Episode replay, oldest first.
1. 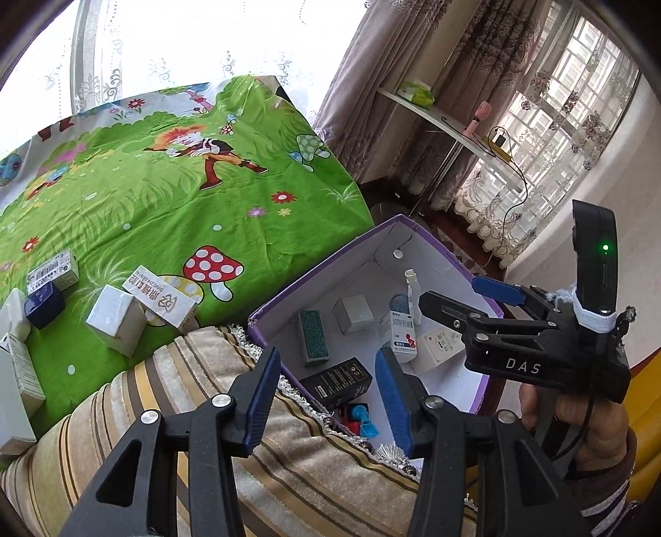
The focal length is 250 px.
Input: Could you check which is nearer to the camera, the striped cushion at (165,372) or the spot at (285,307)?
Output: The striped cushion at (165,372)
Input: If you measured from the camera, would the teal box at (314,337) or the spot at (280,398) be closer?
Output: The spot at (280,398)
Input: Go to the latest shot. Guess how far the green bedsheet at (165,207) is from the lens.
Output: 270 mm
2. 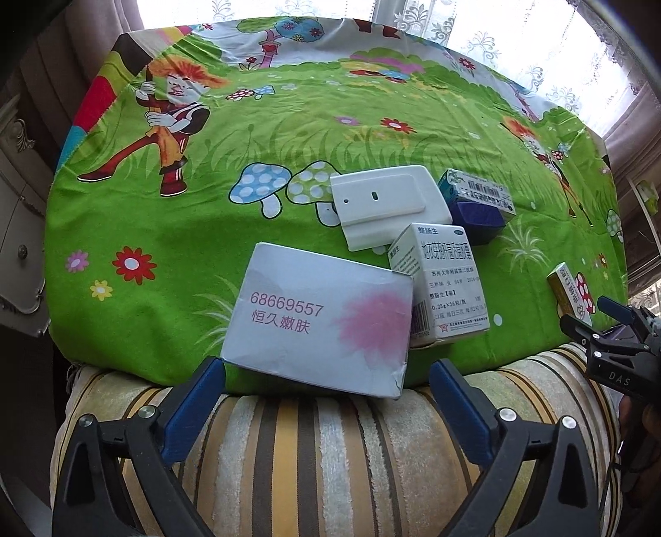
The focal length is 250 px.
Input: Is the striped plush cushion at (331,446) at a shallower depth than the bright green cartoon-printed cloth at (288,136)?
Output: Yes
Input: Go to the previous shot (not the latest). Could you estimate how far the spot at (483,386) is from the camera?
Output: 256 mm
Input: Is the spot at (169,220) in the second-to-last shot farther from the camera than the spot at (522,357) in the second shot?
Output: Yes
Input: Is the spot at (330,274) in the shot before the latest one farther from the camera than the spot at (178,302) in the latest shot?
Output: Yes
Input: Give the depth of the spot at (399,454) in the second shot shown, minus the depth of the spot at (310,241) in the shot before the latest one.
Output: -212 mm
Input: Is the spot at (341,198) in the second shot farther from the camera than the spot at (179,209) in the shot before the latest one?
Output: No
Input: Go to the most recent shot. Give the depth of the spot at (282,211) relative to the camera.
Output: 178 mm
